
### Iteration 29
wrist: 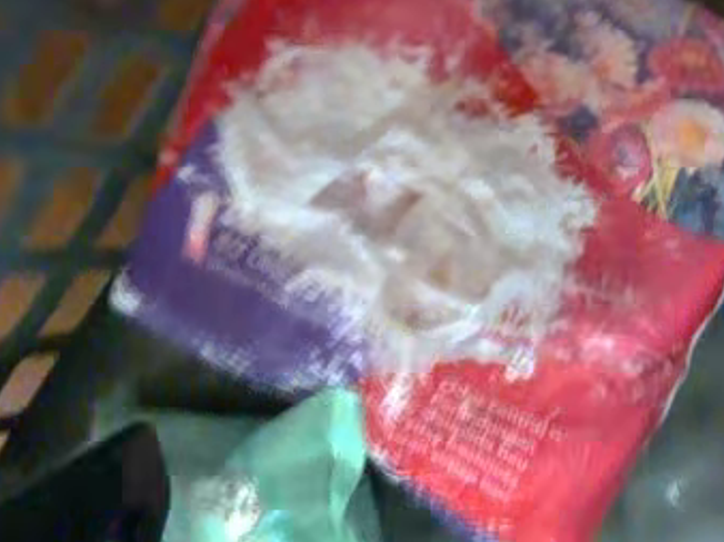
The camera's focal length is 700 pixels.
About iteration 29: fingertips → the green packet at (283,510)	3.1 inches

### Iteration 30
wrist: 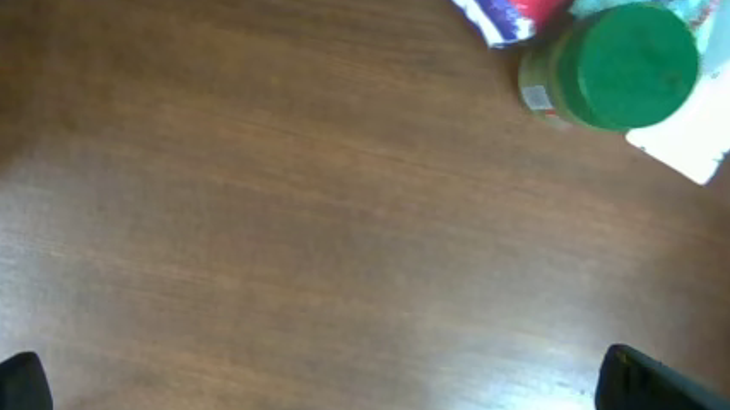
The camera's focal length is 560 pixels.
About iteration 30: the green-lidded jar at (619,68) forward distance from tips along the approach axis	8.4 inches

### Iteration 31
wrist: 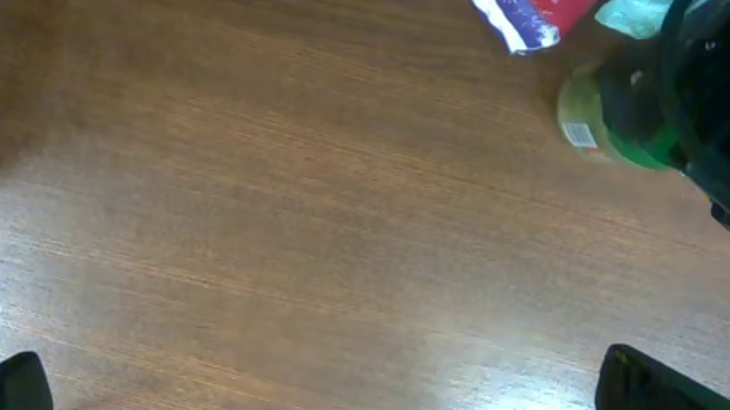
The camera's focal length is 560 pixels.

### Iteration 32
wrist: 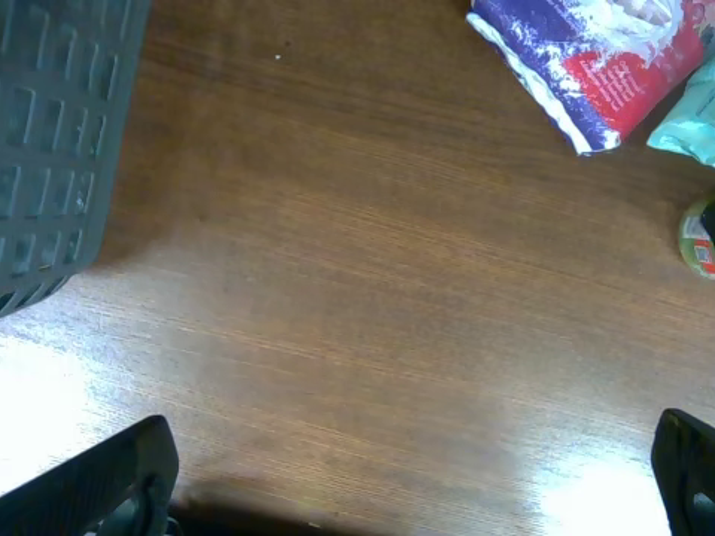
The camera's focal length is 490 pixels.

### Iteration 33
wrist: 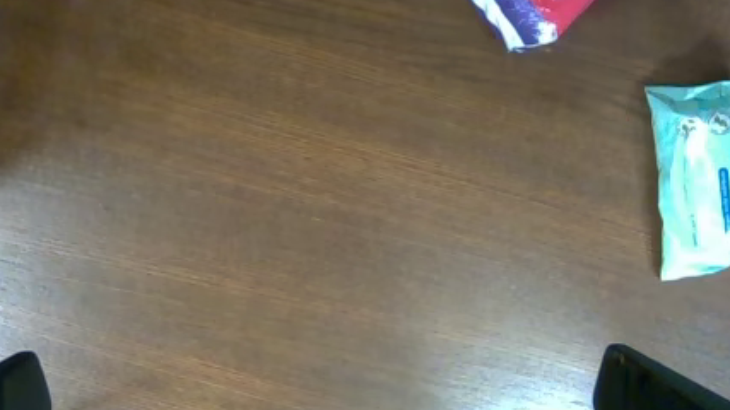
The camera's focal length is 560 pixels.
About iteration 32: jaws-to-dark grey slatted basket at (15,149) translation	Left: 7.6 inches, then up: 0.9 inches, then forward: 6.4 inches

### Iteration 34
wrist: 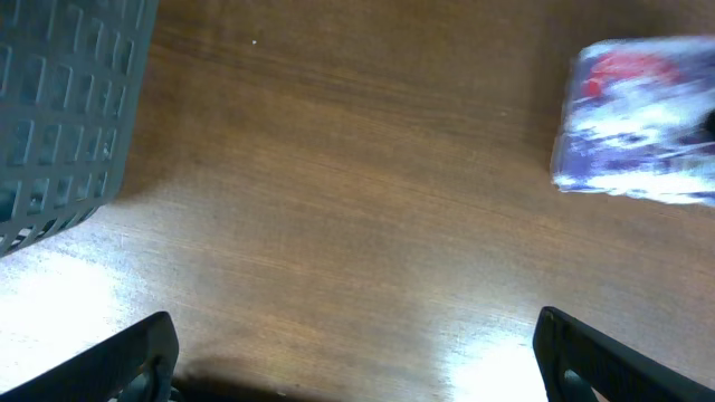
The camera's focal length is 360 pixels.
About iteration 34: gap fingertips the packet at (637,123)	12.3 inches
